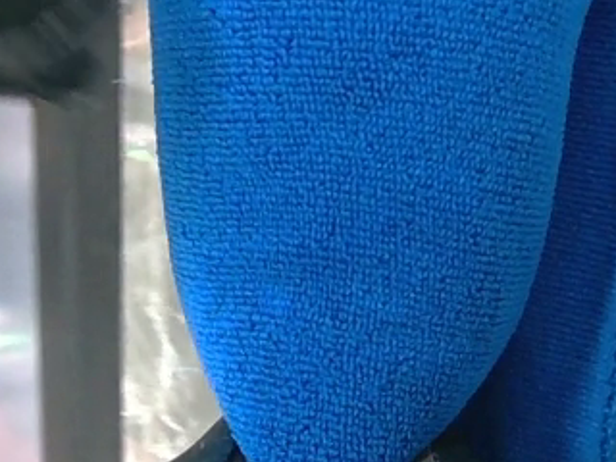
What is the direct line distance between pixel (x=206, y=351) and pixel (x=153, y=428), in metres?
About 0.206 metres.
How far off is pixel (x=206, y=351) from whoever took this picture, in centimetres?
About 10.8 centimetres.
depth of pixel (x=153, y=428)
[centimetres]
About 29.9 centimetres.
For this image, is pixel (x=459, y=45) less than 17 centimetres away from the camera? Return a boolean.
True
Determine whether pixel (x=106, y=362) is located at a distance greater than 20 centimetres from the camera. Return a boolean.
True
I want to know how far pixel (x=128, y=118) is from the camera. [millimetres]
About 320 millimetres.
